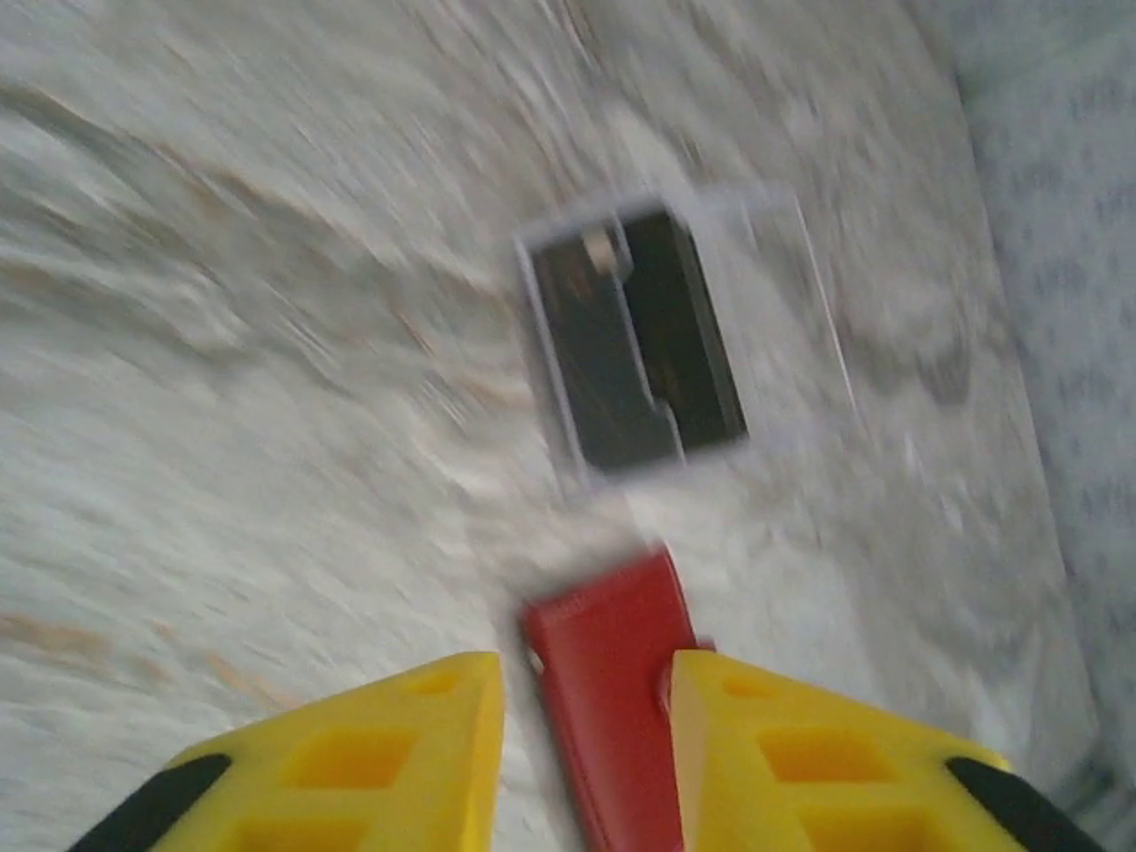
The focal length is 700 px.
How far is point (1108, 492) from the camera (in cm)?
66.0
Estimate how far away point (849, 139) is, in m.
0.513
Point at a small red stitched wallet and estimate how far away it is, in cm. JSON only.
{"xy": [606, 639], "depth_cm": 24.9}
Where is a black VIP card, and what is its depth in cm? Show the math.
Location: (641, 364)
Edges: (602, 221), (665, 460)
Apparent span = √((665 - 602)² + (460 - 221)²) = 247 px
Physical span ≈ 9.0 cm
Distance = focal length · physical span / apparent span = 700 · 9.0 / 247 = 25.5 cm
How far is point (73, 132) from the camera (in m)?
0.181
